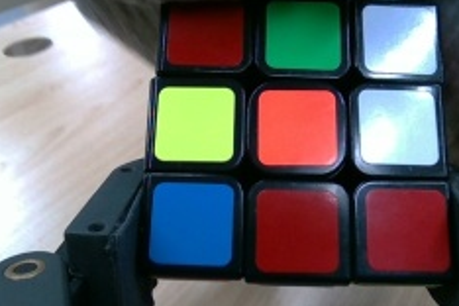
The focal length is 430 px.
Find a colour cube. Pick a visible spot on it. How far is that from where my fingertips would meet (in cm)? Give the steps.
Where the fingertips would meet: at (277, 208), depth: about 11.4 cm
Colour cube: at (297, 191), depth: about 8.5 cm
Forward = object depth - fingertip depth = 8.5 - 11.4 = -2.9 cm
Right of the fingertips: about 0.2 cm
Down from the fingertips: about -0.5 cm
Straight-line distance = sqrt(forward^2 + right^2 + down^2) = sqrt((-2.9)^2 + 0.2^2 + (-0.5)^2) = 2.9 cm
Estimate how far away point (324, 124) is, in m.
0.088
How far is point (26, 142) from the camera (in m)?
0.305
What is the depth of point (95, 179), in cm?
26.9
